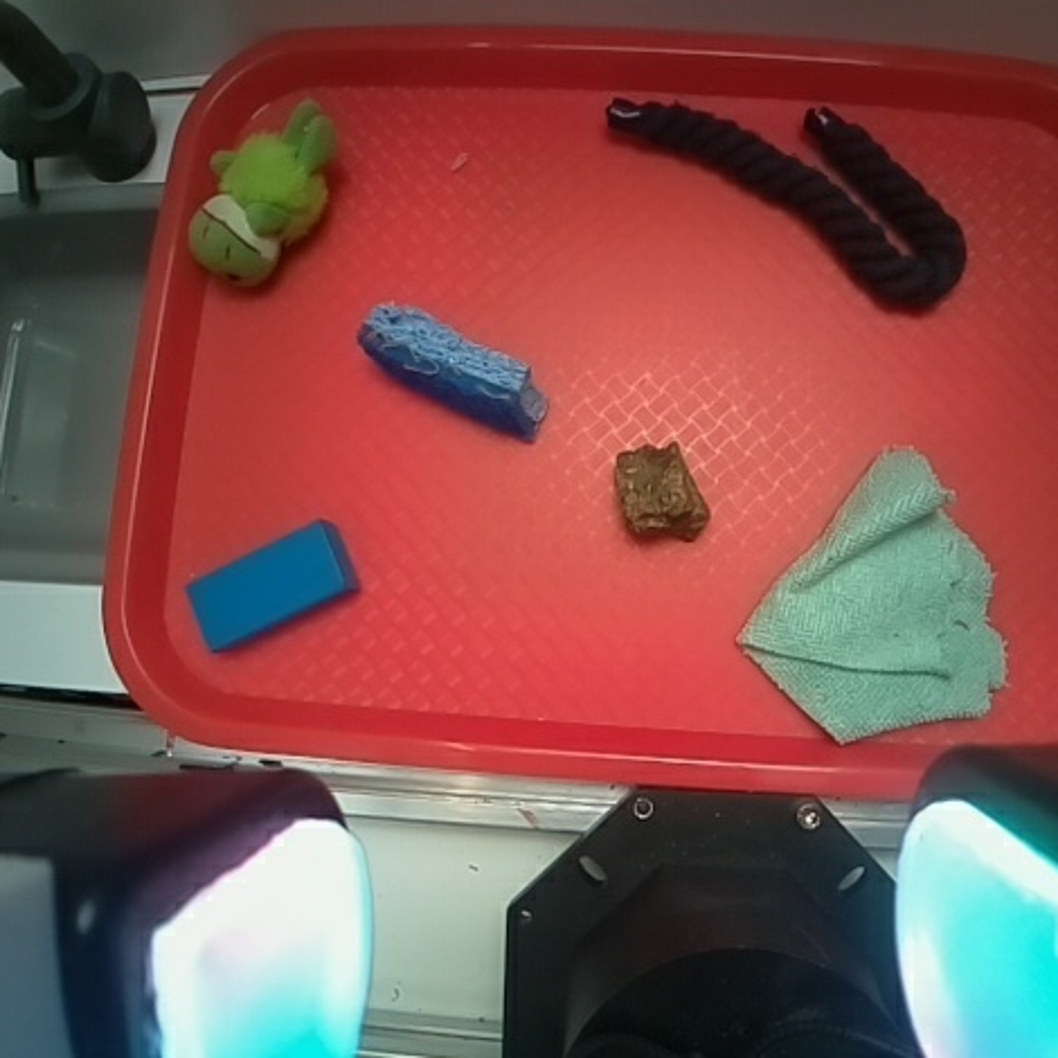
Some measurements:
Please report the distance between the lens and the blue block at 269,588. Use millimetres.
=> 317mm
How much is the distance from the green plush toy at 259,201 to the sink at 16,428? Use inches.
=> 6.6in
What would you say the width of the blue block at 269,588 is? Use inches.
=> 1.4in
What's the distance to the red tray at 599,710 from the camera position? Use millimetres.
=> 319mm
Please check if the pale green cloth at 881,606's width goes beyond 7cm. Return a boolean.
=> true
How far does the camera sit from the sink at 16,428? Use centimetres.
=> 34.5cm
